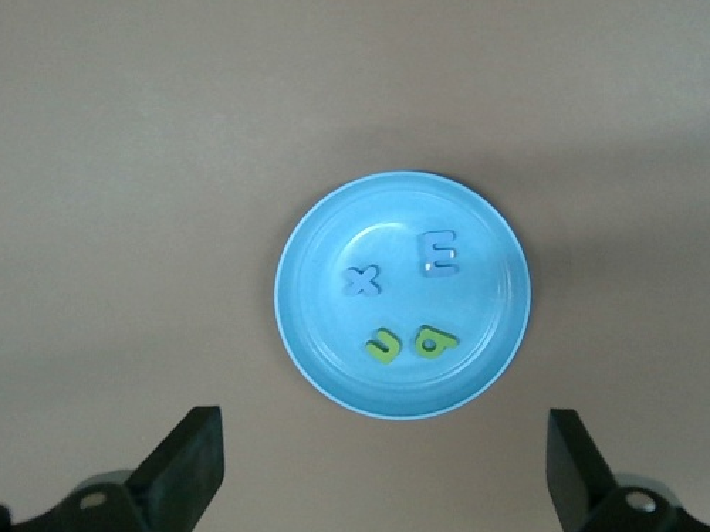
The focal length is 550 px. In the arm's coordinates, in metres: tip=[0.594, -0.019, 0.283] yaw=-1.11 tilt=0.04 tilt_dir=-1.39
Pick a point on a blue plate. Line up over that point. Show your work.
Blue plate: pixel (403, 285)
Going straight down, the gripper lands at: (392, 273)
Gap right in the image ~ 0.009 m
Gap up in the image ~ -0.011 m
Image right, in the arm's axes = (cos(yaw), sin(yaw)) = (cos(-1.11), sin(-1.11)) = (0.445, -0.896)
Image up, in the arm's axes = (-sin(yaw), cos(yaw)) = (0.896, 0.445)
Move = gap right * image right + gap up * image up = 0.009 * (0.445, -0.896) + (-0.011) * (0.896, 0.445) = (-0.006, -0.013) m
New position = tip + move = (0.594, -0.019) + (-0.006, -0.013) = (0.588, -0.032) m
Length of the move = sqrt((-0.006)**2 + (-0.013)**2) = 0.014 m
Lined up before the move (within 0.02 m)? 0.014 < 0.02, so yes
